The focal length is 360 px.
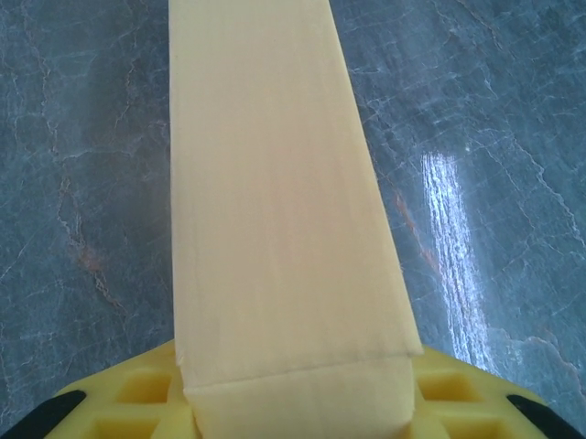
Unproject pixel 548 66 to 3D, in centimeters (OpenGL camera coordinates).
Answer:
(16.5, 9.8, -22.6)

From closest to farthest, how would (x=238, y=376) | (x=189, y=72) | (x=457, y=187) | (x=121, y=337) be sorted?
(x=238, y=376), (x=189, y=72), (x=121, y=337), (x=457, y=187)

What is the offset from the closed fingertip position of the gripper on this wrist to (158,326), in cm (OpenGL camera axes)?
(-6.5, -1.8, -8.3)

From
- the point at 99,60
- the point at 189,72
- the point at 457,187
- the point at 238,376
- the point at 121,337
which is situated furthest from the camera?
the point at 99,60

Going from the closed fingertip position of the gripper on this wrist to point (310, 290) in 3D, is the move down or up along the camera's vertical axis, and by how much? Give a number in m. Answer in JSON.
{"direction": "up", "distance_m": 0.023}

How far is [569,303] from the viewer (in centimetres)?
18.3

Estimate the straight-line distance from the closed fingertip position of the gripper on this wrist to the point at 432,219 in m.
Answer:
0.133

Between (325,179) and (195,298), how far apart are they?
0.107 ft

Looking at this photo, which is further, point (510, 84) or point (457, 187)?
point (510, 84)

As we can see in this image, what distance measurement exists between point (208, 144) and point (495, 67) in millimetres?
225

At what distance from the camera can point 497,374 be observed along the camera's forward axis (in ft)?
0.569

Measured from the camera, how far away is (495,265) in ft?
0.619

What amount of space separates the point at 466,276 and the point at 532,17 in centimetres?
18.4

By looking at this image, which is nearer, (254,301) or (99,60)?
(254,301)

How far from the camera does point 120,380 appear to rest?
6.8 centimetres

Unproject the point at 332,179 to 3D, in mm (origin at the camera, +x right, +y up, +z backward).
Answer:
(9, 8, -70)

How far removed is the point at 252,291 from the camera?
6.2 cm

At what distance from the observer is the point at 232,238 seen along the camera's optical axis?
0.217 ft

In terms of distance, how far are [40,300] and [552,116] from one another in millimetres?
304

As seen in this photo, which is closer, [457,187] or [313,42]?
[313,42]

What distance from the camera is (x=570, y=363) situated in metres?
0.175

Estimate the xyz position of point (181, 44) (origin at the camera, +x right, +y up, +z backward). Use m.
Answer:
(-0.026, 0.043, -0.087)

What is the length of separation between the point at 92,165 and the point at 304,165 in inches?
6.83

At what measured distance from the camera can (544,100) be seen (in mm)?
218

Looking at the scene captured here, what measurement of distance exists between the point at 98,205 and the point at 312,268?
17.0cm

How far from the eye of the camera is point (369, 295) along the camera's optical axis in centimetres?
6.1

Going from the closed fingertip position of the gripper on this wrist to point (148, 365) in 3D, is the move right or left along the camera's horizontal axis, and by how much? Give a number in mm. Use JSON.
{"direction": "left", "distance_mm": 30}
